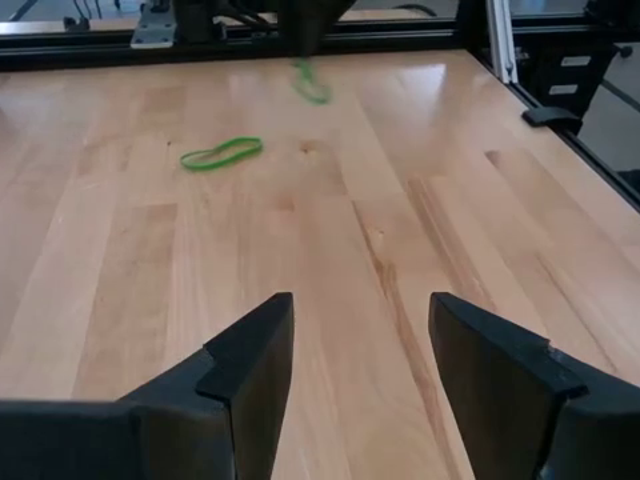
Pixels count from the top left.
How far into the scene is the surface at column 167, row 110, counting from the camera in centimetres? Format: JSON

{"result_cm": 46}

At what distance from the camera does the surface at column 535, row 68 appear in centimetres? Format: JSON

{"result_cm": 63}

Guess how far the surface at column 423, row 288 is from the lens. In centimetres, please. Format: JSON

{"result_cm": 29}

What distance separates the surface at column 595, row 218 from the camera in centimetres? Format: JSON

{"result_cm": 35}

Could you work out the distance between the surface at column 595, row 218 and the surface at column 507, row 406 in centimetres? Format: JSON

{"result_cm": 34}

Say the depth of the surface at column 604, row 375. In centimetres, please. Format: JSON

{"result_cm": 6}

